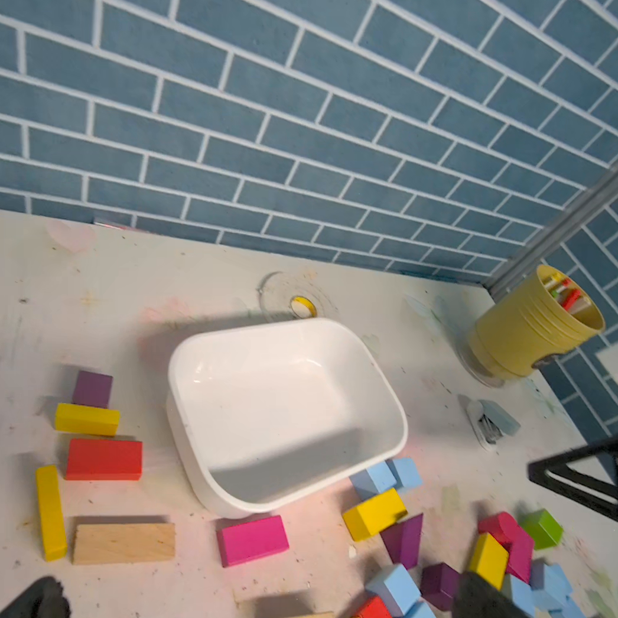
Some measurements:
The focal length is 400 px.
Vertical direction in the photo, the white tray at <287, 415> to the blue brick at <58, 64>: up.
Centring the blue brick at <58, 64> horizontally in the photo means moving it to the right.
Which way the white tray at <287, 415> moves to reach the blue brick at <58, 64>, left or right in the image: left.
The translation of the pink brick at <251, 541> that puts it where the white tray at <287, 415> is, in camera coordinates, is 4 centimeters to the right, 9 centimeters up and 10 centimeters forward.
